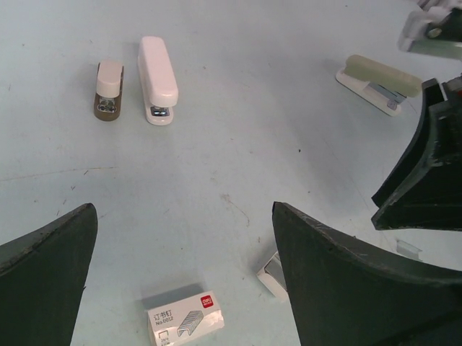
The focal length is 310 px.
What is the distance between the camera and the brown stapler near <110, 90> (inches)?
11.7 in.
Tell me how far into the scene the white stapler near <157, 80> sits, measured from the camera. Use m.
0.310 m.
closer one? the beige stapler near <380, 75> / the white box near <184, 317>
The white box.
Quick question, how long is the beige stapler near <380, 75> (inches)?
3.7 in.
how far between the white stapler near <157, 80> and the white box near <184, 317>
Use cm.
21.8 cm.
